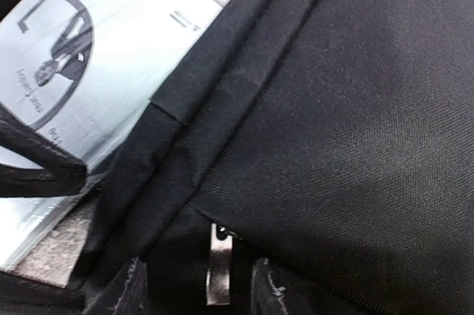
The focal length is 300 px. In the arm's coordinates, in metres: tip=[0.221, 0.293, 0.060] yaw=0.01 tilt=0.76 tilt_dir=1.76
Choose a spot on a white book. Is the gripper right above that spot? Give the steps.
White book: pixel (77, 59)
Where the gripper would land: (203, 267)
Gap right in the picture ≈ -0.075 m
Gap up in the picture ≈ 0.103 m
Picture right, in the arm's axes = (cos(yaw), sin(yaw)) = (cos(0.01), sin(0.01)) = (1.000, 0.010)
Picture up, in the arm's axes = (-sin(yaw), cos(yaw)) = (-0.010, 1.000)
Move = gap right × picture right + gap up × picture up = -0.075 × (1.000, 0.010) + 0.103 × (-0.010, 1.000) = (-0.076, 0.102) m
Target = tip + move = (0.221, 0.293) + (-0.076, 0.102) = (0.145, 0.395) m
Distance to move = √((-0.076)² + 0.102²) = 0.127 m
Lined up (within 0.02 m)? 0.127 ≥ 0.02, so no
